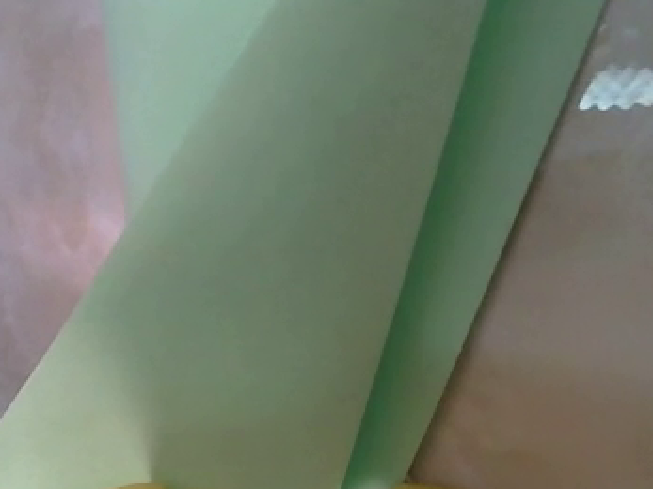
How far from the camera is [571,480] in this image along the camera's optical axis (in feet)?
0.26

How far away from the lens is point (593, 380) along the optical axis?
0.243 feet

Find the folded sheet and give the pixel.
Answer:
[294, 252]

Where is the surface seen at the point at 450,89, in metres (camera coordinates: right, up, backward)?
(0.011, 0.014, -0.070)

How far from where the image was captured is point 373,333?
83 millimetres

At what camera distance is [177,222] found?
3.33 inches

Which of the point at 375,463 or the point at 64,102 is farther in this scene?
the point at 64,102

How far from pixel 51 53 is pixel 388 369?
88 mm

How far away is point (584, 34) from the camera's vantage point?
0.07 meters

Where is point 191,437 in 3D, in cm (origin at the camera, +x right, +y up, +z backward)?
(-1.7, -2.5, -9.4)

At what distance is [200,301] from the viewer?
8.7cm

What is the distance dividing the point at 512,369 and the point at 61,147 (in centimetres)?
9.5

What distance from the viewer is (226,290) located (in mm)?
85

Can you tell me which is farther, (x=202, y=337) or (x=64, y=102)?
(x=64, y=102)

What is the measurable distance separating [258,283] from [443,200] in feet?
0.07

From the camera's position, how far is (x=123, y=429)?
0.319ft

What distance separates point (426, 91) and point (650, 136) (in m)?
0.02
